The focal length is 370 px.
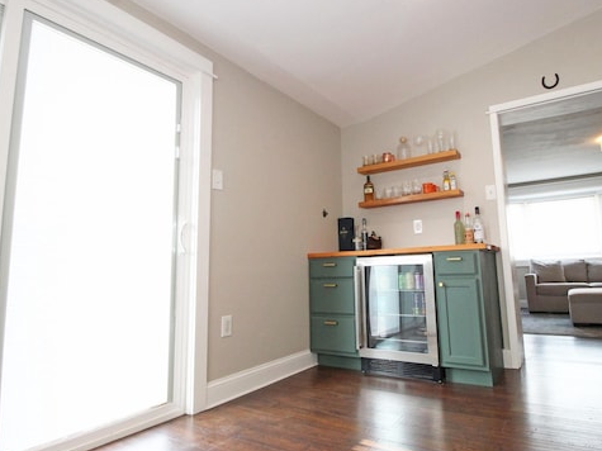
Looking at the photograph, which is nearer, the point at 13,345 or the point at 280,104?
the point at 13,345

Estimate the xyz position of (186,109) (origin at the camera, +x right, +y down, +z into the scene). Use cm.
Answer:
(-70, -72, 233)

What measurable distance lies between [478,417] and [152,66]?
8.54 ft

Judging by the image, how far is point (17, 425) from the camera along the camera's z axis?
1.55 m

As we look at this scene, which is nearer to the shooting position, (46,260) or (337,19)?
(46,260)

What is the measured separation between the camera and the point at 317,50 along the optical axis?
2.58m

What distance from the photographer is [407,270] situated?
2748mm

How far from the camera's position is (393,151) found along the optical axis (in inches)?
135

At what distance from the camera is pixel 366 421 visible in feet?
6.11

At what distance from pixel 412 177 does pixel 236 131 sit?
1.67 m

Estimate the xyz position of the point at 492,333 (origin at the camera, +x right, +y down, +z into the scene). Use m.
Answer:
(1.29, 0.73, 2.42)

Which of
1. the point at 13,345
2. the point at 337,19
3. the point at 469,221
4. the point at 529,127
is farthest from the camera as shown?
the point at 529,127

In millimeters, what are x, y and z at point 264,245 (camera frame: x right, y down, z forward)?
(-261, 142, 2710)

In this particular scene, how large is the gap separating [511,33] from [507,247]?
1632 mm

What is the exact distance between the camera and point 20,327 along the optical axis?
159 centimetres

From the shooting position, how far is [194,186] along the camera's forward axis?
7.42 feet

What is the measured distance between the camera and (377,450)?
155cm

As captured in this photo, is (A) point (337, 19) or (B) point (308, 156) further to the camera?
(B) point (308, 156)

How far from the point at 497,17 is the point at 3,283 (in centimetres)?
322

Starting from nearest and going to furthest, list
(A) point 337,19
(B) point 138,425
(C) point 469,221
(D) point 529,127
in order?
(B) point 138,425 → (A) point 337,19 → (C) point 469,221 → (D) point 529,127

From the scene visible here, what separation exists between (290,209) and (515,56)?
2.22 metres

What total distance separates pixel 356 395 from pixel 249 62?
2.34 metres

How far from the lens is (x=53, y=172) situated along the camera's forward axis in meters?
1.74
